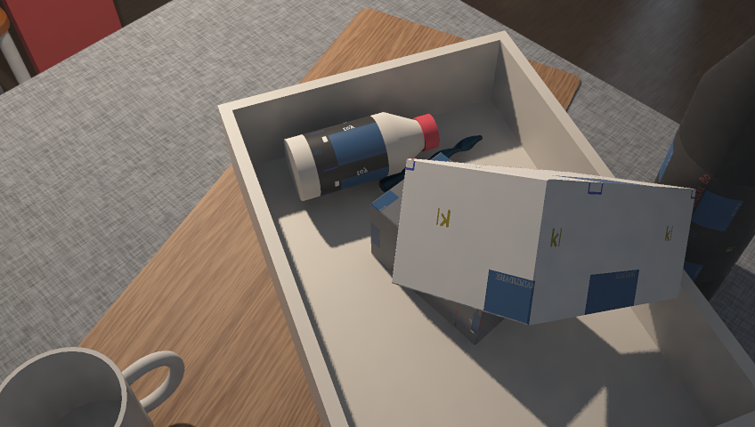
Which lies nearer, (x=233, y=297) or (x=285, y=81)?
(x=233, y=297)

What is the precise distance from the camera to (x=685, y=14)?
221.7cm

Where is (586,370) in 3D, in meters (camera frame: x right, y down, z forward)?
(0.151, 0.114, 0.545)

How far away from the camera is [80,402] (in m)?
0.526

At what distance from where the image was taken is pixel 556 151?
2.029 ft

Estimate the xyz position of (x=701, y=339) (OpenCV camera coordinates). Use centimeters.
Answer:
(21.5, 8.4, 49.9)

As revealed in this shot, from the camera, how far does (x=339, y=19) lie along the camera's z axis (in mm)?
796

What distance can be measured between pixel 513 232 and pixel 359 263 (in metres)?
0.255

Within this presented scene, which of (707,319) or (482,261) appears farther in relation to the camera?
(707,319)

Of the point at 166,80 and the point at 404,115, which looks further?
the point at 166,80

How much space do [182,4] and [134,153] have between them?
215 millimetres

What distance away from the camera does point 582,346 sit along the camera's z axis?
1.825ft

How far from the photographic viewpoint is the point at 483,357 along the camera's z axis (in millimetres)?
552

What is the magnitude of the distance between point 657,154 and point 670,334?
8.10 inches

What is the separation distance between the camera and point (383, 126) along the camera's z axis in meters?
0.616

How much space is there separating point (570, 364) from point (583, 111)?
269mm

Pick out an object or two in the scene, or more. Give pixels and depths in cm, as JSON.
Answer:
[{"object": "mug", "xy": [84, 390], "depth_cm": 51.5}]

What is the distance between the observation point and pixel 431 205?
39.8 cm
